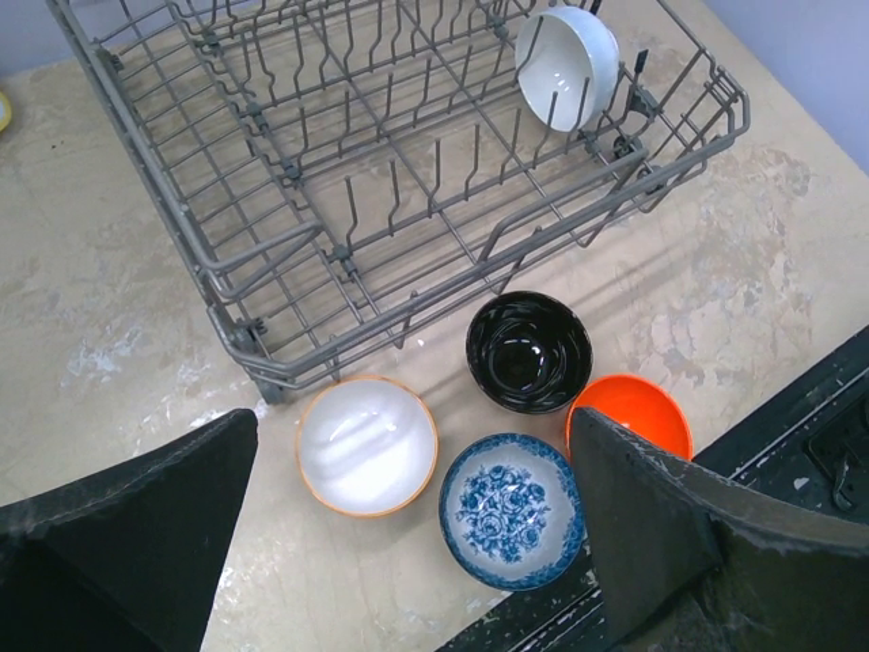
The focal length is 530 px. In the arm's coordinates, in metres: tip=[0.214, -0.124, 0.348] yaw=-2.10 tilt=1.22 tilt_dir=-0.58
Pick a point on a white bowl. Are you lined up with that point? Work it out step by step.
White bowl: pixel (367, 442)
Spot straight below the gripper: (380, 502)
Offset right in the picture ≈ -0.014 m
Offset up in the picture ≈ 0.051 m
Picture right, in the arm's axes = (cos(yaw), sin(yaw)) = (cos(-2.10), sin(-2.10)) = (-0.505, -0.863)
Picture up, in the arm's axes = (-sin(yaw), cos(yaw)) = (0.863, -0.505)
Move = offset right × picture right + offset up × picture up = -0.014 × (-0.505, -0.863) + 0.051 × (0.863, -0.505) = (0.051, -0.014) m
New position = tip + move = (0.214, -0.124) + (0.051, -0.014) = (0.265, -0.138) m
Length of the move = √(0.051² + (-0.014)²) = 0.053 m
Lined up (within 0.02 m)? 0.053 ≥ 0.02, so no
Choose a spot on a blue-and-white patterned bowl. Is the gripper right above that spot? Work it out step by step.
Blue-and-white patterned bowl: pixel (511, 510)
Spot straight below the gripper: (380, 502)
Offset right in the picture ≈ 0.113 m
Offset up in the picture ≈ -0.003 m
Picture right, in the arm's axes = (cos(yaw), sin(yaw)) = (cos(-2.10), sin(-2.10)) = (-0.505, -0.863)
Picture up, in the arm's axes = (-sin(yaw), cos(yaw)) = (0.863, -0.505)
Move = offset right × picture right + offset up × picture up = 0.113 × (-0.505, -0.863) + (-0.003) × (0.863, -0.505) = (-0.060, -0.096) m
New position = tip + move = (0.214, -0.124) + (-0.060, -0.096) = (0.154, -0.220) m
Length of the move = √((-0.060)² + (-0.096)²) = 0.113 m
Lined up (within 0.02 m)? 0.113 ≥ 0.02, so no
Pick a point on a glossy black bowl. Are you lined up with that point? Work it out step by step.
Glossy black bowl: pixel (526, 347)
Spot straight below the gripper: (380, 502)
Offset right in the picture ≈ 0.132 m
Offset up in the picture ≈ 0.143 m
Picture right, in the arm's axes = (cos(yaw), sin(yaw)) = (cos(-2.10), sin(-2.10)) = (-0.505, -0.863)
Picture up, in the arm's axes = (-sin(yaw), cos(yaw)) = (0.863, -0.505)
Move = offset right × picture right + offset up × picture up = 0.132 × (-0.505, -0.863) + 0.143 × (0.863, -0.505) = (0.057, -0.186) m
New position = tip + move = (0.214, -0.124) + (0.057, -0.186) = (0.271, -0.310) m
Length of the move = √(0.057² + (-0.186)²) = 0.195 m
Lined up (within 0.02 m)? 0.195 ≥ 0.02, so no
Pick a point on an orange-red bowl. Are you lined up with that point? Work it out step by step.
Orange-red bowl: pixel (629, 400)
Spot straight below the gripper: (380, 502)
Offset right in the picture ≈ 0.219 m
Offset up in the picture ≈ 0.089 m
Picture right, in the arm's axes = (cos(yaw), sin(yaw)) = (cos(-2.10), sin(-2.10)) = (-0.505, -0.863)
Picture up, in the arm's axes = (-sin(yaw), cos(yaw)) = (0.863, -0.505)
Move = offset right × picture right + offset up × picture up = 0.219 × (-0.505, -0.863) + 0.089 × (0.863, -0.505) = (-0.034, -0.234) m
New position = tip + move = (0.214, -0.124) + (-0.034, -0.234) = (0.180, -0.358) m
Length of the move = √((-0.034)² + (-0.234)²) = 0.236 m
Lined up (within 0.02 m)? 0.236 ≥ 0.02, so no
